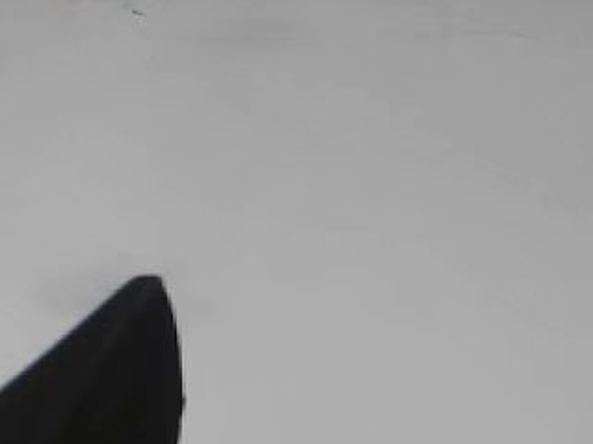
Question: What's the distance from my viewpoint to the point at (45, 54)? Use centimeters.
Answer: approximately 43.3 cm

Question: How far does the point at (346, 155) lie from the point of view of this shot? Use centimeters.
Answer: approximately 40.4 cm

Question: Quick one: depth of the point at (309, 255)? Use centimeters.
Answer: approximately 37.5 cm

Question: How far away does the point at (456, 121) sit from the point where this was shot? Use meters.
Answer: approximately 0.416 m

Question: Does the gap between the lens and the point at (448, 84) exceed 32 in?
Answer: no

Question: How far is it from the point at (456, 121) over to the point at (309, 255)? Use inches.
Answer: approximately 3.9 in

